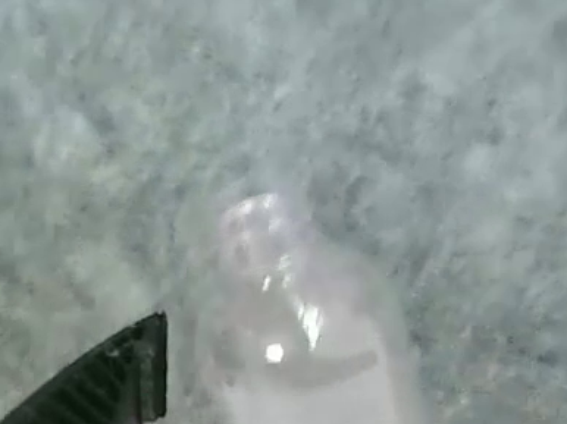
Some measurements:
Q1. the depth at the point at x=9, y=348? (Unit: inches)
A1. That's 6.7 inches.

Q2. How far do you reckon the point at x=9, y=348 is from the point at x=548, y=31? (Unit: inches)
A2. About 5.8 inches.

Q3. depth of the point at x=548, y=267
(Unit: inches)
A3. The point at x=548, y=267 sits about 6.1 inches away.

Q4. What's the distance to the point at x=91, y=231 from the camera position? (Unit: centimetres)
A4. Somewhere near 15.5 centimetres.

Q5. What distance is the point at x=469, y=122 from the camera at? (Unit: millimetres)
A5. The depth is 142 millimetres.

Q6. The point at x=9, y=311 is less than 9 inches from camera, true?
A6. Yes

